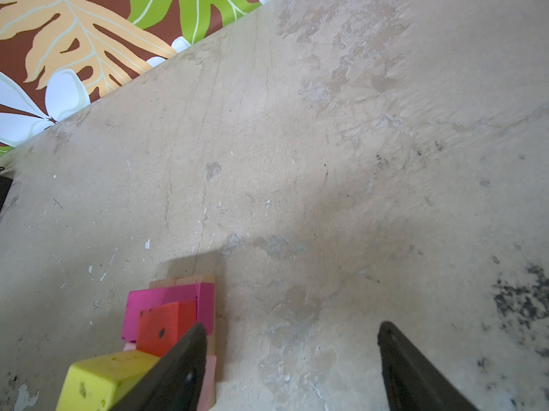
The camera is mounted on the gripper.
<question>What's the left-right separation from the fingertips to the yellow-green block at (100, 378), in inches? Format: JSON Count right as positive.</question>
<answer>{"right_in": -3.0}</answer>
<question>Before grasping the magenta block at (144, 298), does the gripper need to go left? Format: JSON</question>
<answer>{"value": true}</answer>
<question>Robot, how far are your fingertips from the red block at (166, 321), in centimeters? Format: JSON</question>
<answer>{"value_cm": 7.3}</answer>
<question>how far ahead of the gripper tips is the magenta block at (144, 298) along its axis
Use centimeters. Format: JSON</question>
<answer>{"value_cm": 5.0}</answer>
